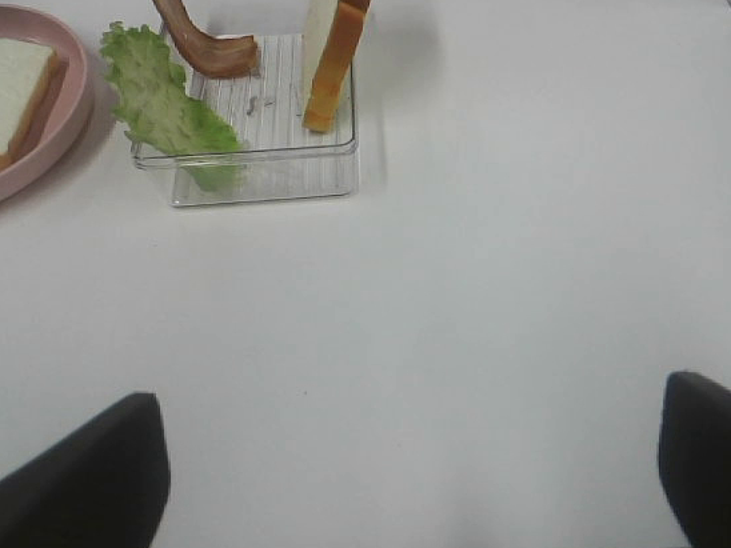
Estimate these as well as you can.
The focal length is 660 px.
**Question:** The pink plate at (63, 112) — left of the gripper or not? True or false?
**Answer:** true

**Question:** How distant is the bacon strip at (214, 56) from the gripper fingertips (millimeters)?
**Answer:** 431 mm

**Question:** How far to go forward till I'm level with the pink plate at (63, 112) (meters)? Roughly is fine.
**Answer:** 0.37 m

